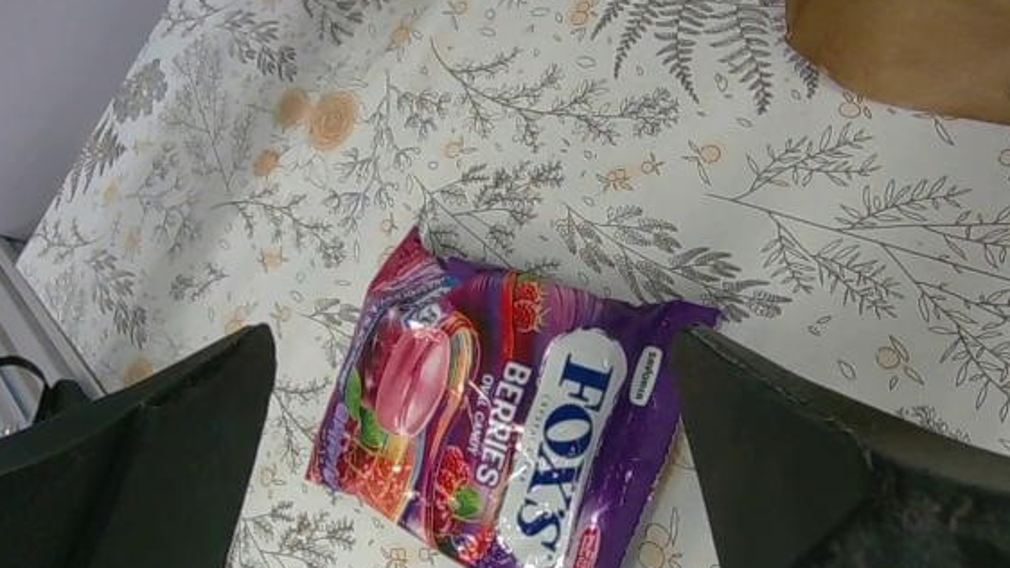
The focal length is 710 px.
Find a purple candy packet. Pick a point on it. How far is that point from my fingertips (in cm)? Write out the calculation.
Where the fingertips would meet: at (472, 344), depth: about 14.9 cm
Purple candy packet: at (505, 444), depth: about 28.8 cm
Ahead = object depth - fingertip depth = 28.8 - 14.9 = 13.9 cm
Right of the fingertips: about 1.3 cm
Down from the fingertips: about 5.9 cm
Straight-line distance = sqrt(ahead^2 + right^2 + down^2) = sqrt(13.9^2 + 1.3^2 + 5.9^2) = 15.2 cm
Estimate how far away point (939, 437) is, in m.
0.087
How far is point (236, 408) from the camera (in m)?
0.126
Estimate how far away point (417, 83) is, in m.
0.402
